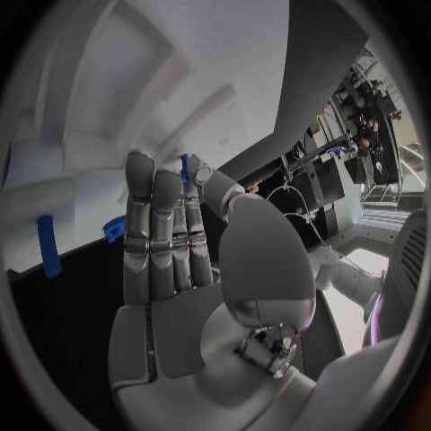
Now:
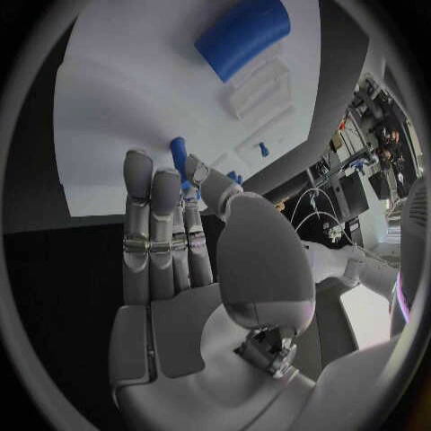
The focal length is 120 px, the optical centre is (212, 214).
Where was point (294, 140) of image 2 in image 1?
[253, 135]
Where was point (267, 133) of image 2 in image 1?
[189, 139]
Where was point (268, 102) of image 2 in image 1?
[160, 92]
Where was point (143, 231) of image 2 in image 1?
moved
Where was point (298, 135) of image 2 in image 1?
[258, 128]
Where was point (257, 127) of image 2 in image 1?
[164, 136]
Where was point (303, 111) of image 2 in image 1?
[259, 93]
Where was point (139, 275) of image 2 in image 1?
on the gripper
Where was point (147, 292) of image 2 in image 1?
on the gripper
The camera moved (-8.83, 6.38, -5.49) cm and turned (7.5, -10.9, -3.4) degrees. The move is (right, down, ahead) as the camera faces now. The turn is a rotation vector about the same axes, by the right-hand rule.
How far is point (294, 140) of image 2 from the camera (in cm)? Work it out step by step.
Same point in image 1: (253, 135)
Lens distortion: too large to triangulate
Depth ≈ 22.2 cm
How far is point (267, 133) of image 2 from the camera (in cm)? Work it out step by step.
Same point in image 1: (189, 139)
Lens distortion: too large to triangulate
Depth ≈ 17.0 cm
